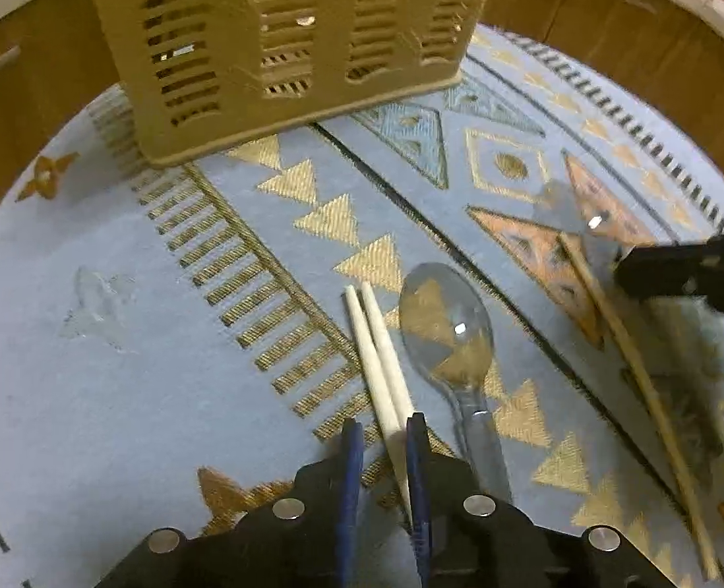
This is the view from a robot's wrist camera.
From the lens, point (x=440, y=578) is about 2.4 in away.
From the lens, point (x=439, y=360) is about 5.9 in away.
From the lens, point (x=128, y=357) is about 5.4 in away.
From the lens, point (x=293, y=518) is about 3.0 in away.
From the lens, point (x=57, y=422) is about 4.8 in away.
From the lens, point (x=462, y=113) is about 8.4 in away.
